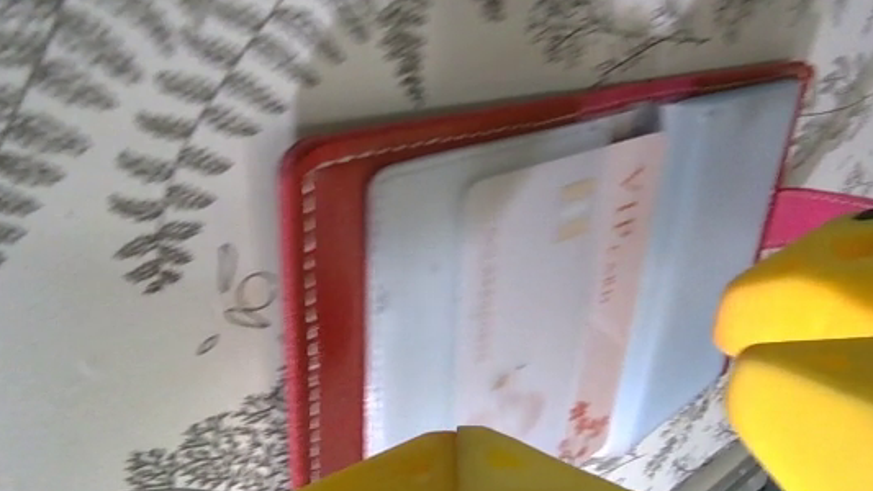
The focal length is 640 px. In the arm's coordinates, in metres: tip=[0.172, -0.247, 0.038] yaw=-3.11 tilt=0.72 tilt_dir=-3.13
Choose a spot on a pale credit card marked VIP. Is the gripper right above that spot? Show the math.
Pale credit card marked VIP: pixel (546, 295)
Where the gripper would land: (383, 397)
Error right in the picture ≈ 0.038 m
Error up in the picture ≈ 0.004 m
Picture right, in the arm's axes = (cos(yaw), sin(yaw)) = (cos(-3.11), sin(-3.11)) = (-1.000, -0.032)
Picture up, in the arm's axes = (-sin(yaw), cos(yaw)) = (0.032, -1.000)
Move = error right × picture right + error up × picture up = 0.038 × (-1.000, -0.032) + 0.004 × (0.032, -1.000) = (-0.038, -0.005) m
Goal = tip + move = (0.172, -0.247) + (-0.038, -0.005) = (0.134, -0.252) m
Distance to move = √((-0.038)² + (-0.005)²) = 0.038 m
Lined up (within 0.02 m)? 0.038 ≥ 0.02, so no
